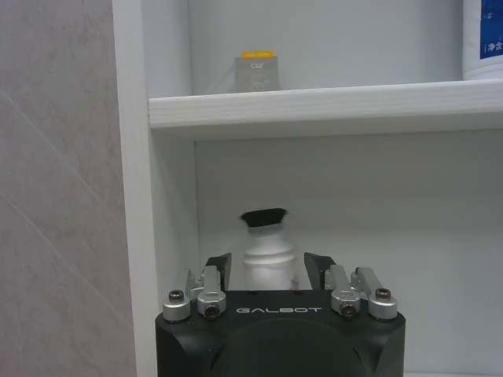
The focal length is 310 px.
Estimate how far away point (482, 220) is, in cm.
25.0
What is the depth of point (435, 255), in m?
0.26
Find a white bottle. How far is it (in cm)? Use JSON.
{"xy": [267, 254], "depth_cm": 20.3}
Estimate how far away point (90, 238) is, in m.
0.30
